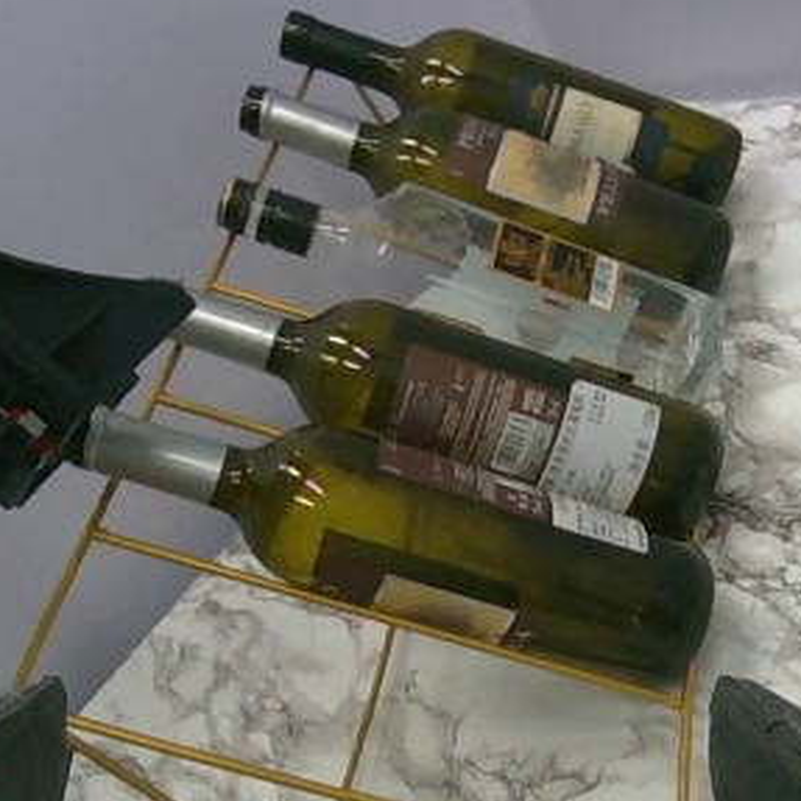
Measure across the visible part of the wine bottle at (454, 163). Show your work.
Real size ≈ 28.9 cm
Edge pixels: (245, 102), (729, 245)
Size in the image = √((729 - 245)² + (245 - 102)²) = 505 px
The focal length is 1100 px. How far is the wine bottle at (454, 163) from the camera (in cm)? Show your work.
Distance from the camera = focal length · real size / size in the image = 1100 · 28.9 / 505 = 63.0 cm
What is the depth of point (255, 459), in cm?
47.7
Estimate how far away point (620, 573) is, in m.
0.473
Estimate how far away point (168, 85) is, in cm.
73.1
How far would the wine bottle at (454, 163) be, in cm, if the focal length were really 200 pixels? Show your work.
Distance from the camera = focal length · real size / size in the image = 200 · 28.9 / 505 = 11.4 cm
